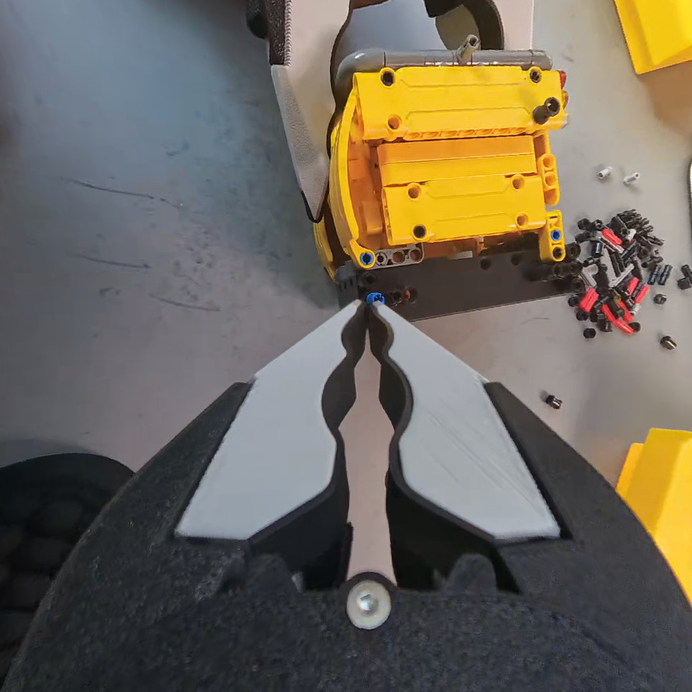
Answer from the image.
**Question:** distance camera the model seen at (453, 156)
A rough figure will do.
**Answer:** Around 164 mm.

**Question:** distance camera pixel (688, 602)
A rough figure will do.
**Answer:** Around 52 mm.

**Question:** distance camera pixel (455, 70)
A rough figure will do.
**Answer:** Around 153 mm.

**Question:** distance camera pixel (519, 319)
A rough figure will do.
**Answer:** Around 263 mm.

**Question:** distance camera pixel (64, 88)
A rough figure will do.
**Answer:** Around 212 mm.

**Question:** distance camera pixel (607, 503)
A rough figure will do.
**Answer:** Around 66 mm.

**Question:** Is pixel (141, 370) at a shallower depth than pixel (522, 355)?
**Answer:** yes

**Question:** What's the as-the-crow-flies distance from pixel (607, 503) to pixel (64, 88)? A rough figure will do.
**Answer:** 284 mm

